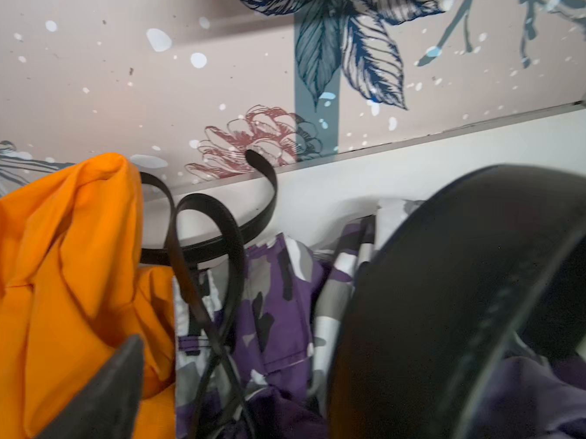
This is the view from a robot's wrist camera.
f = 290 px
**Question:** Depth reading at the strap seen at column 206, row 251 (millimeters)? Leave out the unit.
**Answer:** 403

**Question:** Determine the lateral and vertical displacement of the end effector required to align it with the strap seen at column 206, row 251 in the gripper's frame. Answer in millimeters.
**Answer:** left by 63, down by 176

